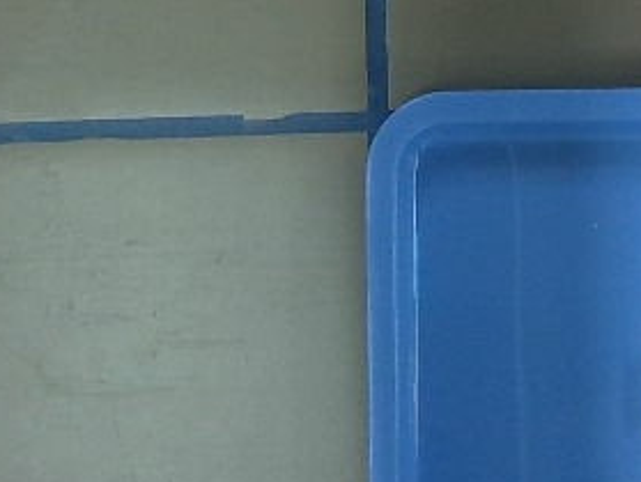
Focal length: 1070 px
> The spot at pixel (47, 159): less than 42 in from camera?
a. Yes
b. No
a
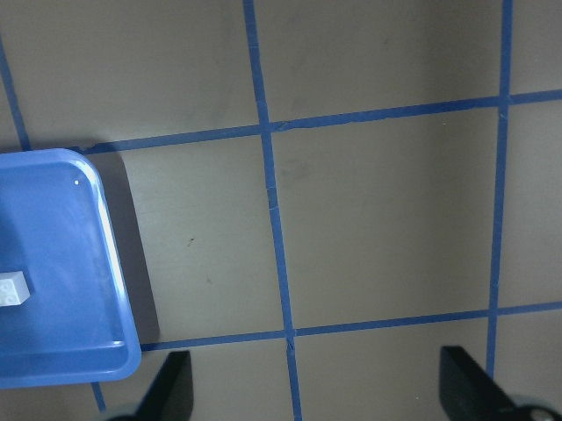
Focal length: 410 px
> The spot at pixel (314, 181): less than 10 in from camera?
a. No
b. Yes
a
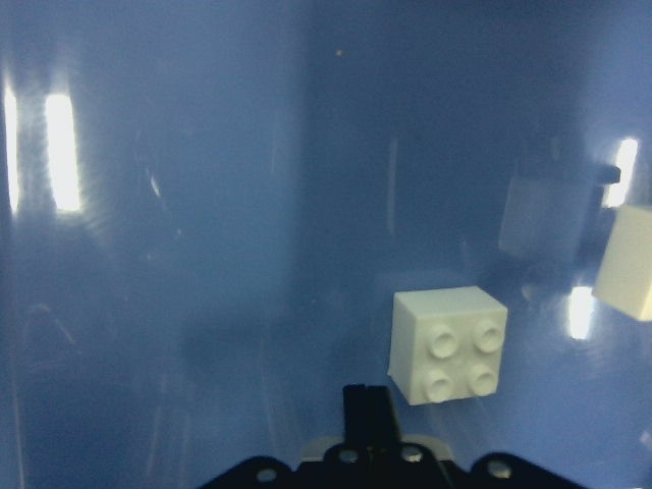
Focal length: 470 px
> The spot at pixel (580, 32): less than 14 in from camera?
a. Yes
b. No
a
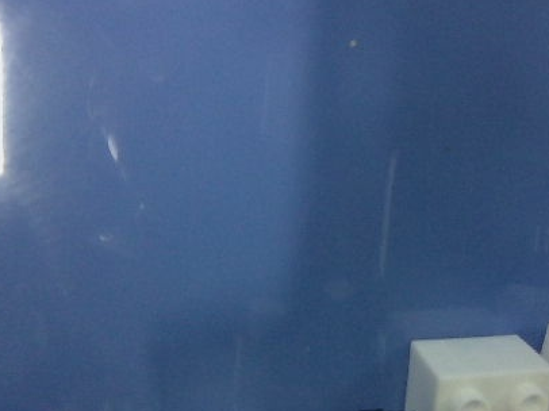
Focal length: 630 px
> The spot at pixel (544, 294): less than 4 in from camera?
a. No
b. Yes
a
